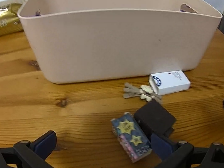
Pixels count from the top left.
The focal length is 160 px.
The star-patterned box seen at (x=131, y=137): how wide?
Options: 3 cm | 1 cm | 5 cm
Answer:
3 cm
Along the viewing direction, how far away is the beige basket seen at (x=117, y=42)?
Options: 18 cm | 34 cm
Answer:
18 cm
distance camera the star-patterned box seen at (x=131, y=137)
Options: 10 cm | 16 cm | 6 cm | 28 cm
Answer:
16 cm
